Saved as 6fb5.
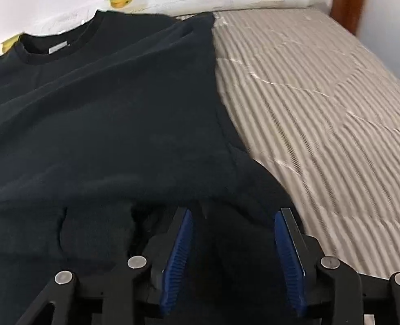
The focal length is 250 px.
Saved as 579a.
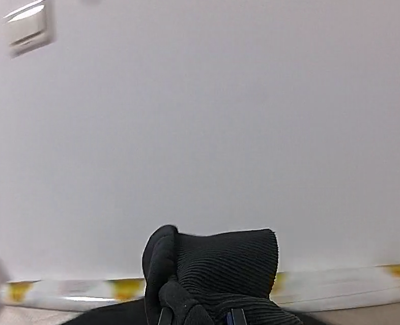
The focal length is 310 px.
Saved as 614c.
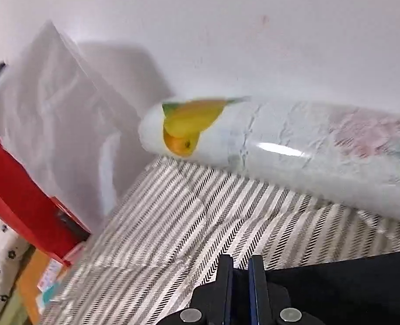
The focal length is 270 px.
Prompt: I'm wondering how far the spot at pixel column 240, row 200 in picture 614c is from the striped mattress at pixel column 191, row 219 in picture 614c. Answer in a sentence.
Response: The direct distance between the striped mattress at pixel column 191, row 219 in picture 614c and the spot at pixel column 240, row 200 in picture 614c works out to 3.7 cm.

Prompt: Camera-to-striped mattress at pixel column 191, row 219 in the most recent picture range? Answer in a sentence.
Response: Seen from the camera, the striped mattress at pixel column 191, row 219 in the most recent picture lies at a depth of 18.7 cm.

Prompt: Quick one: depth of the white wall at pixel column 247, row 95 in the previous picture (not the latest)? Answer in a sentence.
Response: The white wall at pixel column 247, row 95 in the previous picture (not the latest) lies at roughly 45.0 cm from the camera.

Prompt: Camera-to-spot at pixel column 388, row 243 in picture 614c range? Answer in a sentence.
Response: The spot at pixel column 388, row 243 in picture 614c has a depth from the camera of 11.7 cm.

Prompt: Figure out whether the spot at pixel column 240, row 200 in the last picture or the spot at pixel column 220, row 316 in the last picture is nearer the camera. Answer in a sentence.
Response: The nearer to the camera, of the spot at pixel column 220, row 316 in the last picture and the spot at pixel column 240, row 200 in the last picture, is the spot at pixel column 220, row 316 in the last picture.

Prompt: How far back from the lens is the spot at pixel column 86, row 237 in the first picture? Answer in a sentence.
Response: The depth at the spot at pixel column 86, row 237 in the first picture is 14.5 cm.

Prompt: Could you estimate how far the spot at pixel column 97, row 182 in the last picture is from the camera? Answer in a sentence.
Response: The spot at pixel column 97, row 182 in the last picture has a depth from the camera of 29.8 cm.

